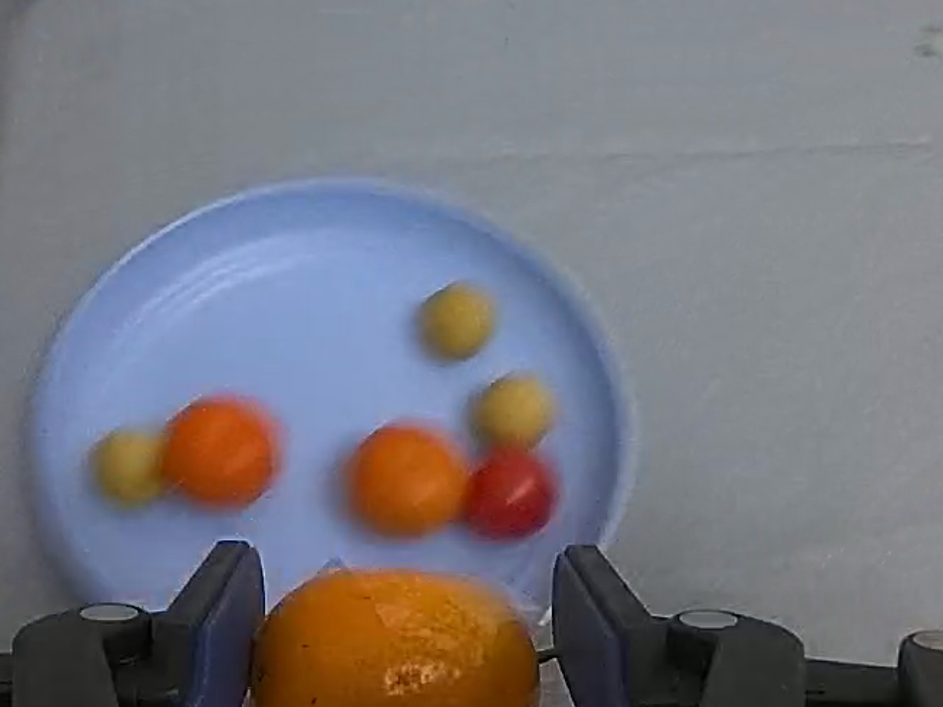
Q: With respect to the light blue plate near [287, 297], what is the relative position of the red tomato near [513, 493] along the camera's left/right, up/down and forward/back axes? Answer in centimeters.
A: Right by 7.8 centimeters, then down by 6.2 centimeters, then back by 6.1 centimeters.
Q: If the oval orange fruit near [391, 683] marks the destination, how far should the light blue plate near [287, 297] travel left/right, up/down and forward/back as the camera sees it? Answer in centimeters.
A: Right by 4.5 centimeters, then down by 4.7 centimeters, then back by 28.0 centimeters.
Q: Is the red tomato near [513, 493] narrower than a width of 3.8 centimeters?
A: Yes.
